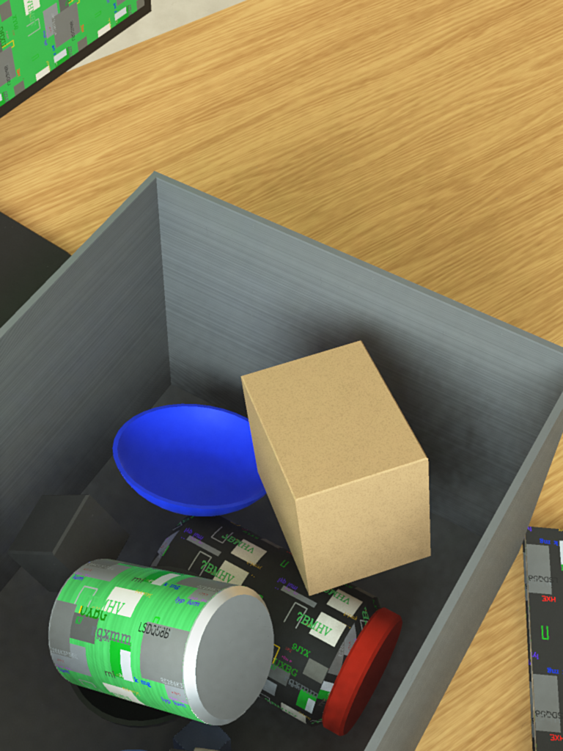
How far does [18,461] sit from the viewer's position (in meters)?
0.765

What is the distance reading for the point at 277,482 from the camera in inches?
27.14

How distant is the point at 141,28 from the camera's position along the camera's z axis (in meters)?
2.263

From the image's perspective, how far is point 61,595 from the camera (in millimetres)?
672

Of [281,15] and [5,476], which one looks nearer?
[5,476]

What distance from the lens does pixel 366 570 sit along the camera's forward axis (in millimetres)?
700

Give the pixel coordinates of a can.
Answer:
(163,639)

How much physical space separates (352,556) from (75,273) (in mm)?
239

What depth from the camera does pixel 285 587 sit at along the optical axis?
73.0 centimetres

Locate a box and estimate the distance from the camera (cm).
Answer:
(339, 466), 65.1 cm

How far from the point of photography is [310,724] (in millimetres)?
732

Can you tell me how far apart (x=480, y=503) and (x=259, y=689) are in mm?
248

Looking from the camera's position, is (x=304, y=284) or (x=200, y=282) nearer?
(x=304, y=284)

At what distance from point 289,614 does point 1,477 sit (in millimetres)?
201

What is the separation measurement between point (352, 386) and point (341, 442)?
44 millimetres

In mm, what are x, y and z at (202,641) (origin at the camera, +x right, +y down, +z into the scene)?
(-40, 136, 612)

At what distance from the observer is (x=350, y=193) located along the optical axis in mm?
1084

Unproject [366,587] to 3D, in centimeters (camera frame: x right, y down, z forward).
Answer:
(5.9, 14.8, 83.2)

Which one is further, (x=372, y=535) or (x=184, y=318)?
(x=184, y=318)
